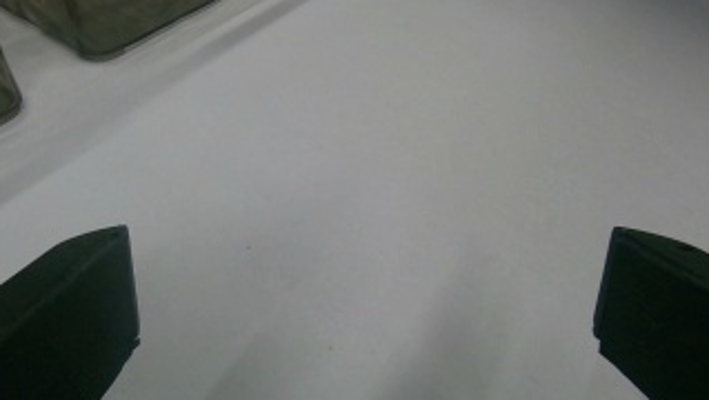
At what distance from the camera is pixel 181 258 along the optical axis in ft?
0.456

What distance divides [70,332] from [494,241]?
0.435ft

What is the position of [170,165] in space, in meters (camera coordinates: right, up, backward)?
(-0.064, 0.012, -0.161)

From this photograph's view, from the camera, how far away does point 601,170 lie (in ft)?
0.652

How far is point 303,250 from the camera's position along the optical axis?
149 millimetres

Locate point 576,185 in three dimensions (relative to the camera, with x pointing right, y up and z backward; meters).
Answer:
(0.084, 0.005, -0.190)

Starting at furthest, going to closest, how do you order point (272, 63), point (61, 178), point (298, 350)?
1. point (272, 63)
2. point (61, 178)
3. point (298, 350)

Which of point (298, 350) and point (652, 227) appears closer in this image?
point (298, 350)

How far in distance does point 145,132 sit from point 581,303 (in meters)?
0.157

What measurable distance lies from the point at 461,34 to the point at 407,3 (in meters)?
0.036

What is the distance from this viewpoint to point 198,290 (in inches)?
5.26

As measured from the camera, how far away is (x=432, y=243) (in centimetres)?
16.0

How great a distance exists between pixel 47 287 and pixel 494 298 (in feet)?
0.404

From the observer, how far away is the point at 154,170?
0.159 metres

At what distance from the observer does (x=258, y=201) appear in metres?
0.158

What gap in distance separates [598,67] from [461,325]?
17.5 centimetres

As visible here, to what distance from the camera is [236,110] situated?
0.606ft

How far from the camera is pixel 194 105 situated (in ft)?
0.599

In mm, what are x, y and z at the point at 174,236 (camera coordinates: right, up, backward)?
(-55, -11, -144)

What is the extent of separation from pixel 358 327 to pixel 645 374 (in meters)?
0.076

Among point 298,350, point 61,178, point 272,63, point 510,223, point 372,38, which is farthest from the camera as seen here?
point 372,38

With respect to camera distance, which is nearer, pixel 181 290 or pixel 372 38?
pixel 181 290

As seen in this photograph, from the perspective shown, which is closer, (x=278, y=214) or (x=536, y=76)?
(x=278, y=214)
